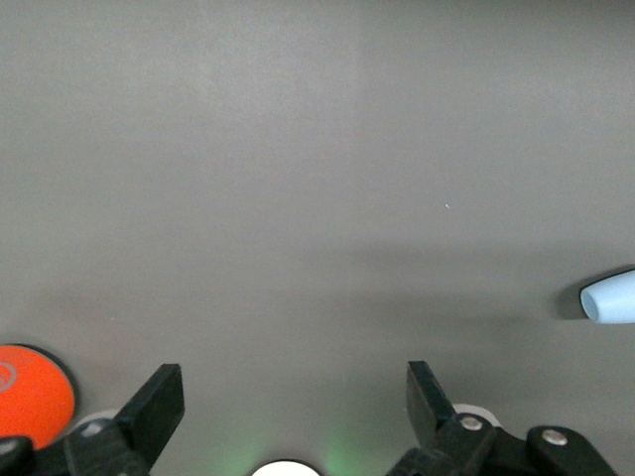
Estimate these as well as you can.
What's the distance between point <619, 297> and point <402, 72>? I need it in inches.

17.0

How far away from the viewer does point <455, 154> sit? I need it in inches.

21.3

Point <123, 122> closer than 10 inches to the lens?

no

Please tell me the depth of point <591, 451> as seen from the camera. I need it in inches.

3.7

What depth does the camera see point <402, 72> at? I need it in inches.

20.2

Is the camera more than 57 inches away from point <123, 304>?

no

